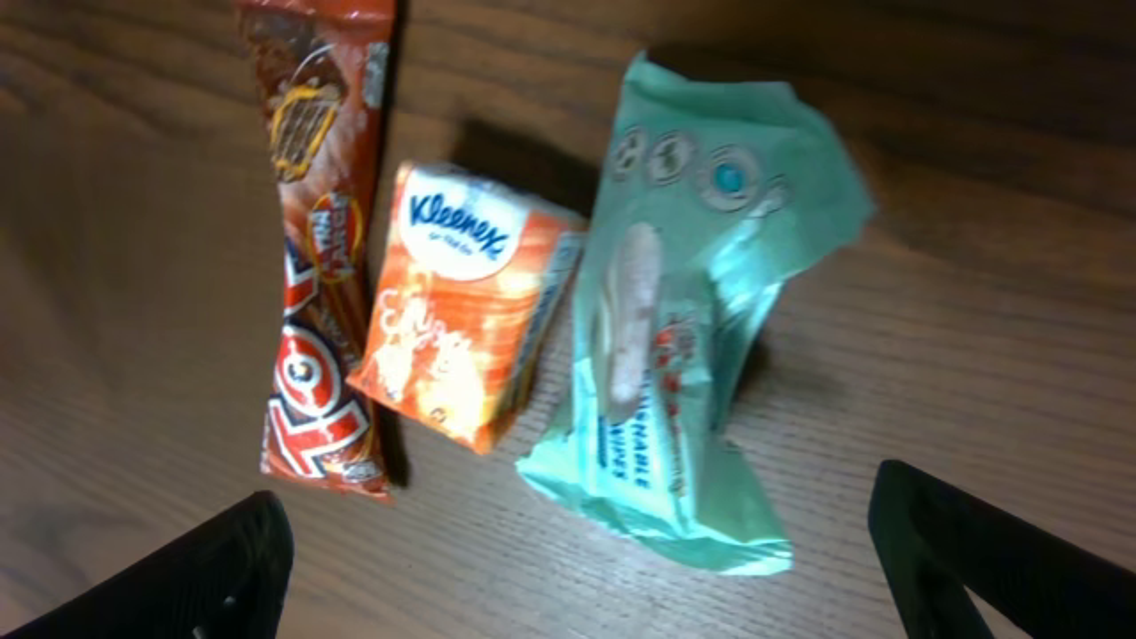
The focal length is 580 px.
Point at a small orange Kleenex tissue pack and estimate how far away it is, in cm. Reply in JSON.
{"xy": [464, 320], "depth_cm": 15.5}
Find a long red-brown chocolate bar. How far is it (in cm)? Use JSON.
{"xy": [320, 267], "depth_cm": 18.1}
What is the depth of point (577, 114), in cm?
16.8
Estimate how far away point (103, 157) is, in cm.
23.3
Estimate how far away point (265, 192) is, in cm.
21.0
